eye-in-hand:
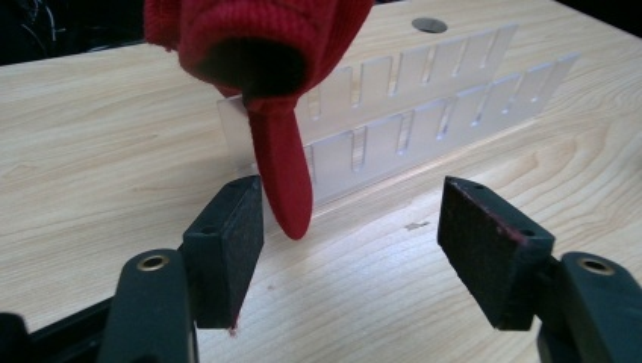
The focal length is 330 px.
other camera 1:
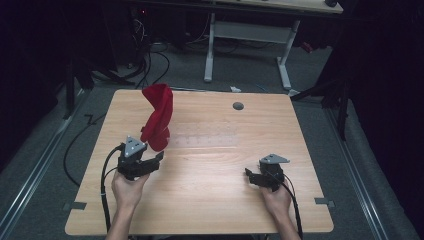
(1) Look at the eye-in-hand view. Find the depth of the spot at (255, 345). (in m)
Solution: 0.216 m.
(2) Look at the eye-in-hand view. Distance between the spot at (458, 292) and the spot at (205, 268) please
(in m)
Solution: 0.212 m.
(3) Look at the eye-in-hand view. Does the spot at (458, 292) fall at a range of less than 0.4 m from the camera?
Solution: Yes.
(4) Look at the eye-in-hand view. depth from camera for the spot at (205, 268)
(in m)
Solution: 0.075 m.
